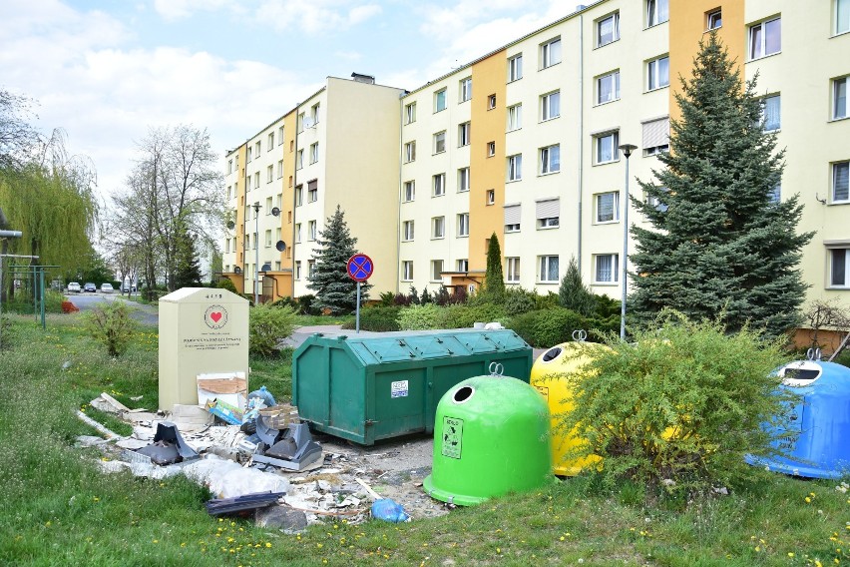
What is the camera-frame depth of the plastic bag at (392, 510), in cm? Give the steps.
Opposite edges: (370, 510), (409, 515)
True span across the view ≈ 33.4 cm
Span in the image = sqrt((409 - 370)^2 + (515 - 510)^2) = 39 px
Focal length ≈ 660 px
Distance from the camera = focal length * true span / span in the image = 660 * 33.4 / 39 = 565.2 cm
